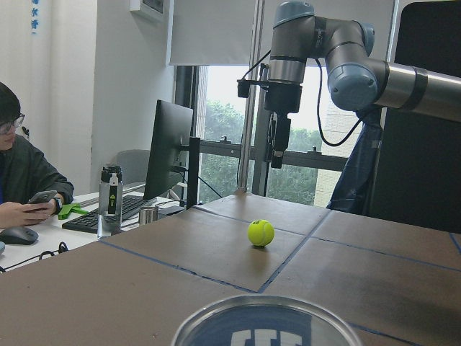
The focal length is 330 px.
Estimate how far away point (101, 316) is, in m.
0.488
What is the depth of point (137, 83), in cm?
259.0
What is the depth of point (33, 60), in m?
2.225
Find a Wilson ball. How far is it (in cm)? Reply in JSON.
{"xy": [260, 232], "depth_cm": 81.0}
